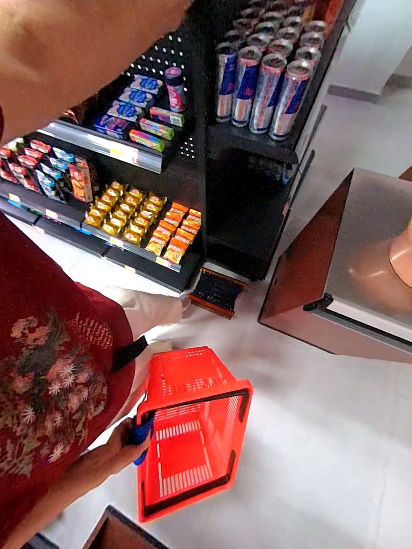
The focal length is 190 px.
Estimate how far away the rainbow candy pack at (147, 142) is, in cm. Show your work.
Endpoints: (128, 133), (164, 147)
Real span ≈ 10.8 cm
Span in the image = sqrt((164 - 128)^2 + (147 - 133)^2) = 39 px
Distance = focal length * real span / span in the image = 190 * 10.8 / 39 = 52.6 cm
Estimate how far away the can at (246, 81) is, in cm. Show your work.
Endpoints: (251, 46), (236, 126)
Real span ≈ 21.5 cm
Span in the image = sqrt((251 - 236)^2 + (126 - 46)^2) = 81 px
Distance = focal length * real span / span in the image = 190 * 21.5 / 81 = 50.4 cm
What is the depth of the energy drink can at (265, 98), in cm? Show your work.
Endpoints: (276, 53), (256, 133)
Real span ≈ 21.1 cm
Span in the image = sqrt((276 - 256)^2 + (133 - 53)^2) = 82 px
Distance = focal length * real span / span in the image = 190 * 21.1 / 82 = 48.9 cm
